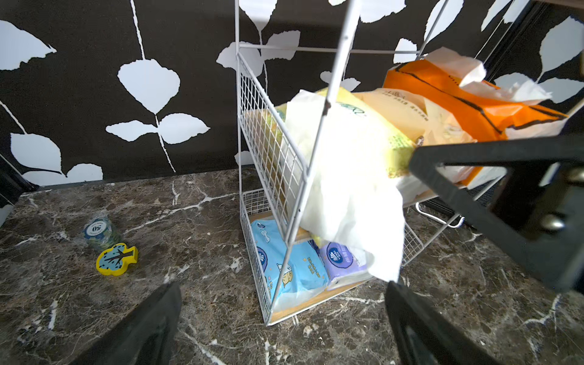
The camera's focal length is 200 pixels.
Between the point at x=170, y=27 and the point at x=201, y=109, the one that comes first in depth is the point at x=170, y=27.
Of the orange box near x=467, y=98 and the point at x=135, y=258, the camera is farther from the point at x=135, y=258.
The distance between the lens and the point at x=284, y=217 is 16.8 centimetres.
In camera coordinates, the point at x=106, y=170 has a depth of 47.8 centimetres.
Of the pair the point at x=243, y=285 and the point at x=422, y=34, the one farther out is the point at x=422, y=34.
